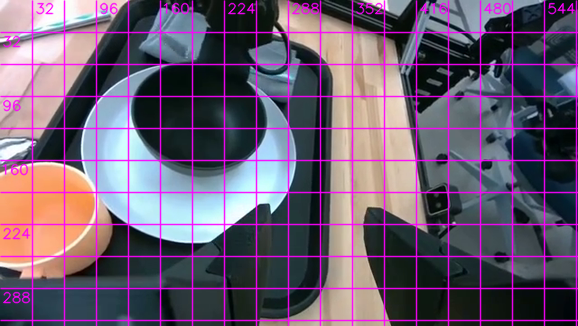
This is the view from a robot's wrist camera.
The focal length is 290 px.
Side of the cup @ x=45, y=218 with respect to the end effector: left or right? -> Left
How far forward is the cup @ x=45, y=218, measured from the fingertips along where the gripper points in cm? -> 16.4 cm
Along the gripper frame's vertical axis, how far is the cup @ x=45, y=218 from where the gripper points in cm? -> Down 9.7 cm
